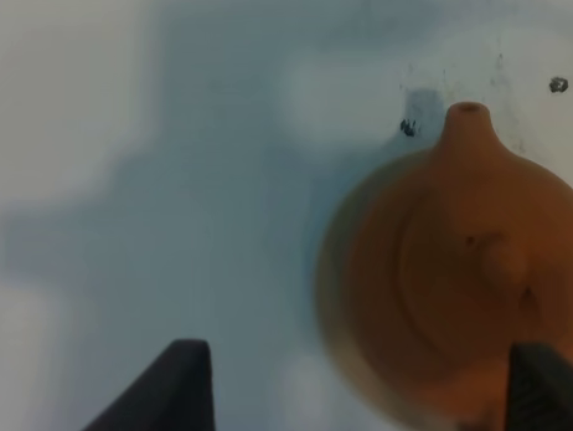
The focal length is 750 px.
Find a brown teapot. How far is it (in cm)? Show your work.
Position in the image: (481, 256)
Edges: (388, 384), (572, 189)
Span in the image = √((572 - 388)² + (384 - 189)²) = 268 px
Real span ≈ 8.5 cm
Distance = focal length × real span / span in the image = 750 × 8.5 / 268 = 23.8 cm
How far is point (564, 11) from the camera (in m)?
0.316
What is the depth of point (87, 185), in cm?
29.2
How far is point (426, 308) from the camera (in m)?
0.217
